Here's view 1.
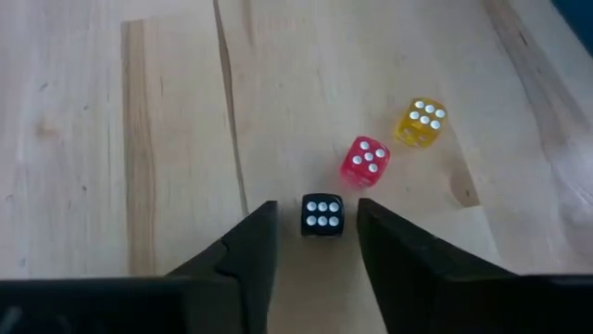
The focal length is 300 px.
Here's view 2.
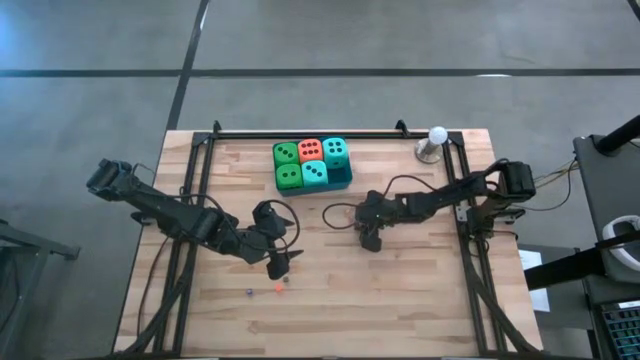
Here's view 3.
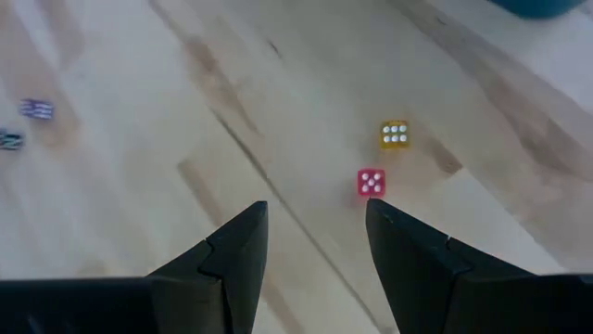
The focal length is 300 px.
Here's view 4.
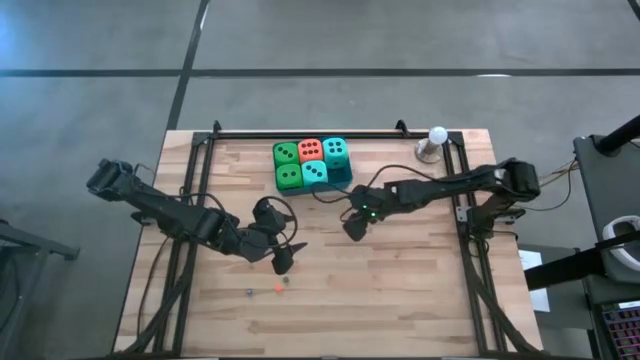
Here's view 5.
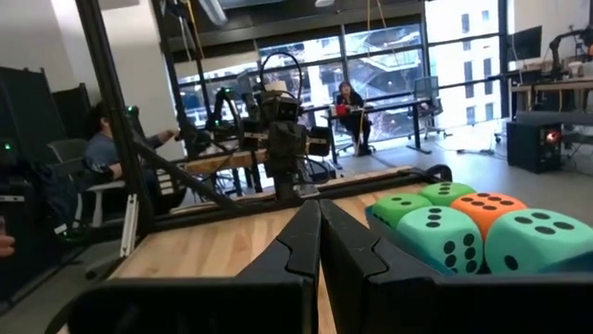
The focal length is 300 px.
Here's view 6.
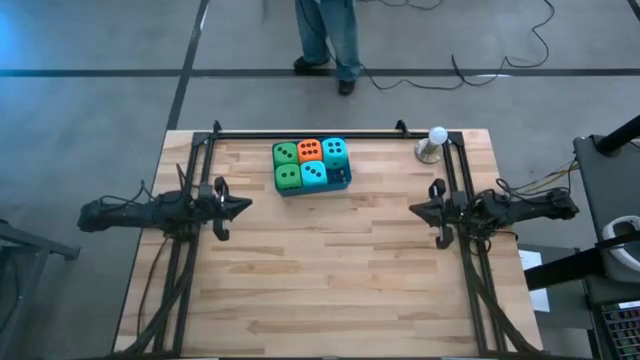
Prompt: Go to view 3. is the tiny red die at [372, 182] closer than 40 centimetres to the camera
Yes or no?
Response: yes

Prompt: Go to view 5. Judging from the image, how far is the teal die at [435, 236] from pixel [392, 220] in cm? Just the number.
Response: 8.7

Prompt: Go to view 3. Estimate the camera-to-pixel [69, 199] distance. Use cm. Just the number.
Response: 22.5

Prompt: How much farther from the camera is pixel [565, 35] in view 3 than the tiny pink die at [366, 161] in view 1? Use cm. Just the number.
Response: 4.1

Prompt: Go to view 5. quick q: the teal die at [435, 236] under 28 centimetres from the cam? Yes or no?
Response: no

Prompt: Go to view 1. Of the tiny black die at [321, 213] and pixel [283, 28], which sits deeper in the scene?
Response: pixel [283, 28]

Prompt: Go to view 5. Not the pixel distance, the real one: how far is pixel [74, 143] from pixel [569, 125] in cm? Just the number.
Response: 441.5

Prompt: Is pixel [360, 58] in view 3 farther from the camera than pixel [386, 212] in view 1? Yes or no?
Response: yes

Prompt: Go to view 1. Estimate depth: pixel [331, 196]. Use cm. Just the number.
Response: 10.1

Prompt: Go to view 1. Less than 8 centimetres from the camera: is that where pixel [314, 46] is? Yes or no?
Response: no

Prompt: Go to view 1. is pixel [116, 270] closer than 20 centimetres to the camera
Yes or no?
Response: yes

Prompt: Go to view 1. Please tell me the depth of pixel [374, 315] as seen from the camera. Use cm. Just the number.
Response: 10.2

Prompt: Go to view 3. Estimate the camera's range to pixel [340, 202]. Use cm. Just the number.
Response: 16.8

